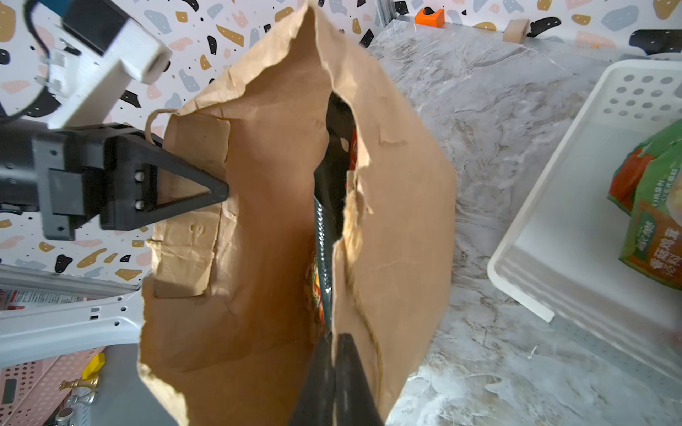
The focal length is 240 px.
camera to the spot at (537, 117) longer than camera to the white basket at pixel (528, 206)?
Yep.
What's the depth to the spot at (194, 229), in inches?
Roughly 7.7 in.
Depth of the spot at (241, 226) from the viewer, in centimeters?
Roughly 21.5 cm.
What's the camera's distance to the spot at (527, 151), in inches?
Roughly 14.3 in.
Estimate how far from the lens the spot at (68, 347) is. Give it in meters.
Roughly 0.304 m.
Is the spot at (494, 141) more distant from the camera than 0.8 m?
Nope.
